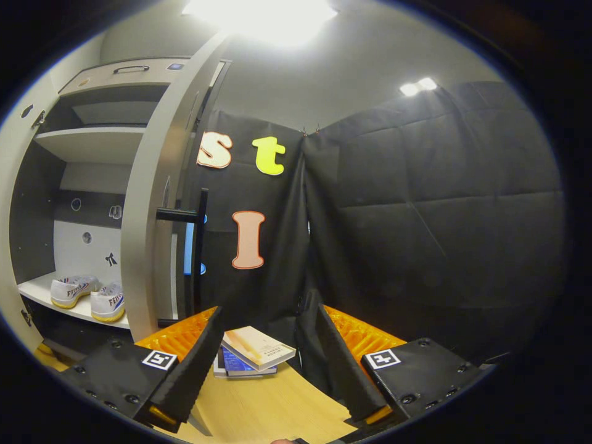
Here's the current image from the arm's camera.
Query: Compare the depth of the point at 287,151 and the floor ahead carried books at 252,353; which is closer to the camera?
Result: Closer: the floor ahead carried books at 252,353
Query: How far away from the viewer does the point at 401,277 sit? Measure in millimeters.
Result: It's roughly 537 mm from the lens.
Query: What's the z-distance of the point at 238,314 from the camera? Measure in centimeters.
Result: I'd say 88.7 cm.
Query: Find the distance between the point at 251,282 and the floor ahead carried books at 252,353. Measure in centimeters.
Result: About 45.1 cm apart.
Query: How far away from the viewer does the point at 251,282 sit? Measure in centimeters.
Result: Somewhere near 94.1 cm.
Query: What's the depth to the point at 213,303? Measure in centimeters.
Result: The camera is 82.7 cm from the point at 213,303.
